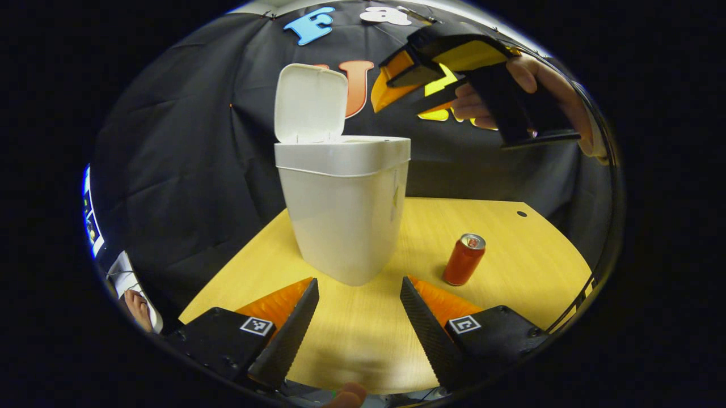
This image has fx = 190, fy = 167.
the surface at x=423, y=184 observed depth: 66.3 cm
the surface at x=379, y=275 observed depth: 34.5 cm
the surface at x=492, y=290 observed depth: 26.1 cm
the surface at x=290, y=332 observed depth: 7.1 cm
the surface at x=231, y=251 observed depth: 65.2 cm
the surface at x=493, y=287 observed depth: 27.1 cm
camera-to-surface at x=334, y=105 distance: 34.5 cm
